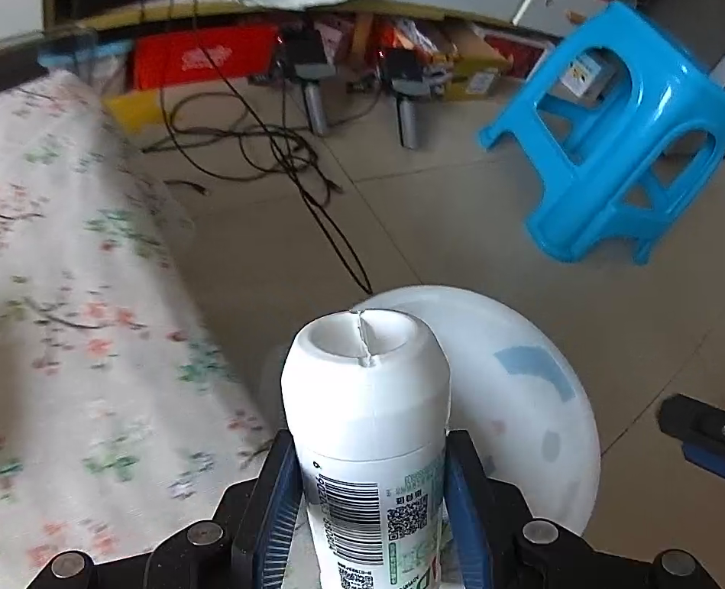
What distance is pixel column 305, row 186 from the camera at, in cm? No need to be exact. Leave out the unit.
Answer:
77
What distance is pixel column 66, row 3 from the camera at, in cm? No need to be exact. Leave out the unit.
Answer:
54
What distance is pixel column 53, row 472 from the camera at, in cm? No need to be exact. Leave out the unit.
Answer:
18
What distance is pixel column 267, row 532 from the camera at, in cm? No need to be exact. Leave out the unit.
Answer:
8
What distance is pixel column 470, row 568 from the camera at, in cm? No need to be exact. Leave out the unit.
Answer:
7
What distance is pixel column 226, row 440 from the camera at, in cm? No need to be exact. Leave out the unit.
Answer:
21
